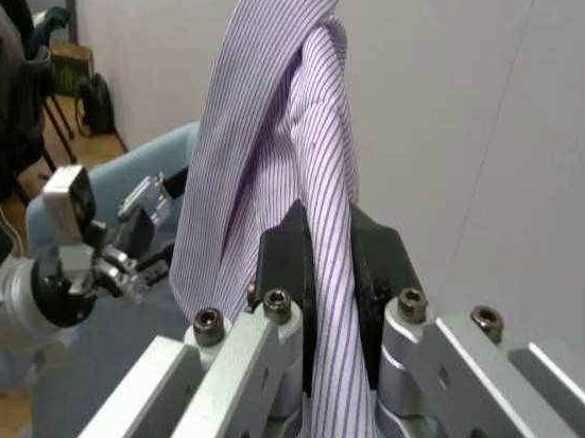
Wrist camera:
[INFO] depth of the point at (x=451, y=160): 0.693 meters
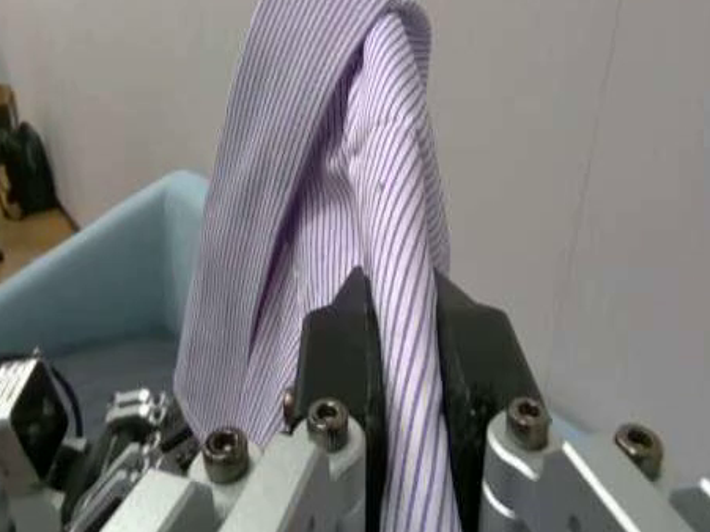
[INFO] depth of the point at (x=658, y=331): 0.620 meters
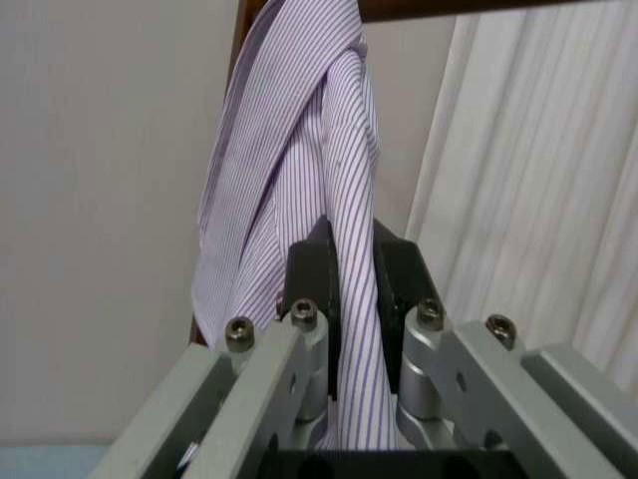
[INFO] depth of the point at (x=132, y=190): 0.522 meters
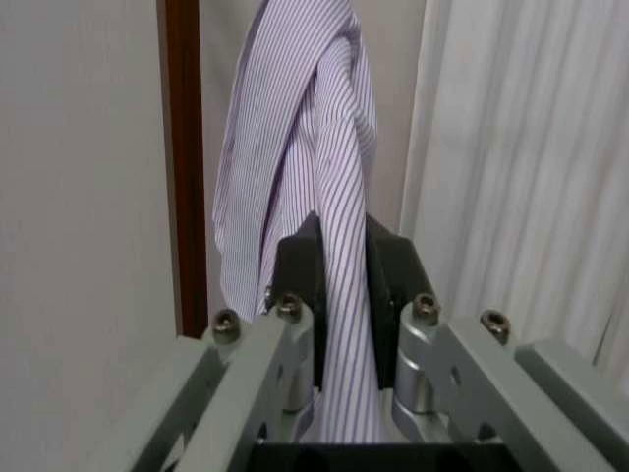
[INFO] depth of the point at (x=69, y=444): 0.442 meters
